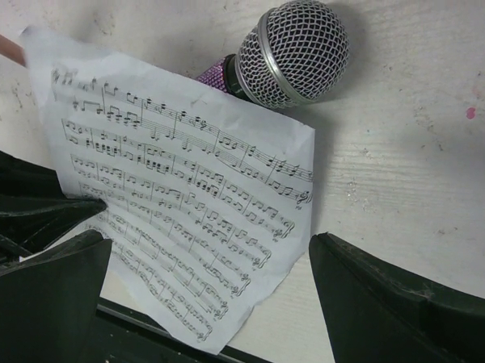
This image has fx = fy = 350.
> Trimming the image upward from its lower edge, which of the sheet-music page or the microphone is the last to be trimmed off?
The microphone
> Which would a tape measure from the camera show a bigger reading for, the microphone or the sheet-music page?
The sheet-music page
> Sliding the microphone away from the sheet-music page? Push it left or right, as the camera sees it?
Right
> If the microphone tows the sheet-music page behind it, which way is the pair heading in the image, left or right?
Right
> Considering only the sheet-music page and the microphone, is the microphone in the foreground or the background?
The foreground
